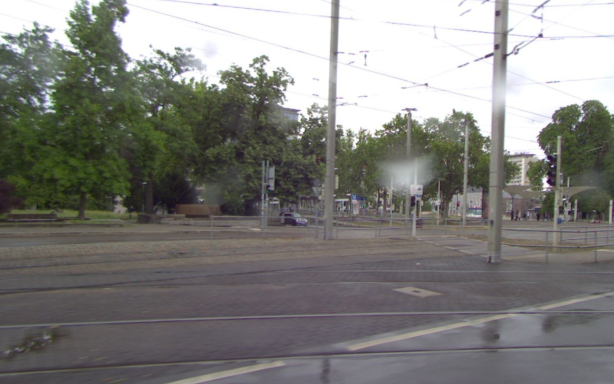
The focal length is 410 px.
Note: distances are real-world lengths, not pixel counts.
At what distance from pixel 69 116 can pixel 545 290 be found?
918 inches

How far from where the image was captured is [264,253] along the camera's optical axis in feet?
43.1

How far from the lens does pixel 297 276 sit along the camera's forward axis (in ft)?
27.4

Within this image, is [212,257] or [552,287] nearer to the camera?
[552,287]

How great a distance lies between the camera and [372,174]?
186 ft

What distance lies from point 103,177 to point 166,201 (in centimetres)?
1242

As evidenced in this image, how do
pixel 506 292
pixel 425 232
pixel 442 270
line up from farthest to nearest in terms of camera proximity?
pixel 425 232 → pixel 442 270 → pixel 506 292

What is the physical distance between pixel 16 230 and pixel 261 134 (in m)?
21.0

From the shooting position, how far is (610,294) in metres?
6.96

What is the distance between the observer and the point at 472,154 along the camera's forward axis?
52.7 meters

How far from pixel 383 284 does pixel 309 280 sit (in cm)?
147

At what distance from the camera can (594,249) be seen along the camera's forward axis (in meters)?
14.3

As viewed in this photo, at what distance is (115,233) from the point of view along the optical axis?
1963cm

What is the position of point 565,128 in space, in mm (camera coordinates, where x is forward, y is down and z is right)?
(76320, -11622, 49530)

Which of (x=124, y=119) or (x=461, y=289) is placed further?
(x=124, y=119)

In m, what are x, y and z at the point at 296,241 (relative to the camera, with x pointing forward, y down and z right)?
(16.57, 1.94, -0.40)

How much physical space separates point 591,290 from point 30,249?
47.2ft

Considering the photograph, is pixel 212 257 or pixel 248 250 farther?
pixel 248 250

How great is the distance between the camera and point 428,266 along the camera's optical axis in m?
10.2

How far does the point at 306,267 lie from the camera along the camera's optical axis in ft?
32.3

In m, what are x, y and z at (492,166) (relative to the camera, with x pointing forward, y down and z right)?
(11.26, -0.69, 5.22)

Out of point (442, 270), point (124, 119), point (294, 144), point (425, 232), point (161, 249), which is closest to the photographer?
point (442, 270)

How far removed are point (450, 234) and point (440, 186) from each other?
3717cm
